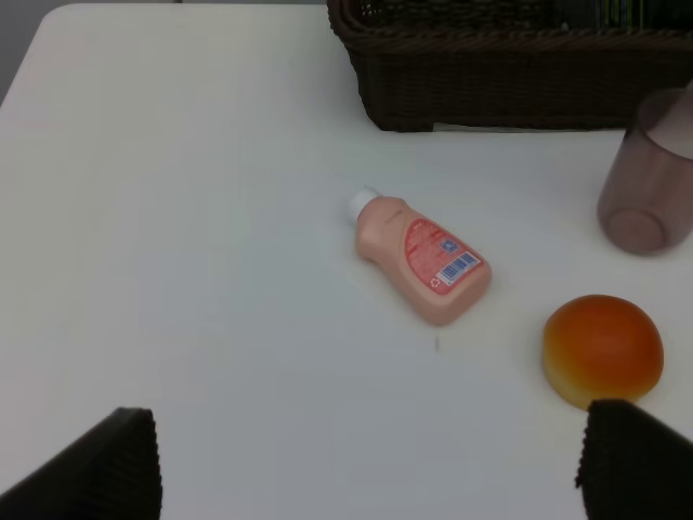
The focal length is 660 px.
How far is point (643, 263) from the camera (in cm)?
45.2
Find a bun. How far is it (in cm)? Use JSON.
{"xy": [602, 343], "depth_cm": 36.5}
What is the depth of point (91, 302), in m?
0.435
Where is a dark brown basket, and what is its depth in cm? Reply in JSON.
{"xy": [453, 62], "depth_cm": 46.4}
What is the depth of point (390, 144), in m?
0.523
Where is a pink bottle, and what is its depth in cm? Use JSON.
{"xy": [441, 275], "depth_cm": 40.6}
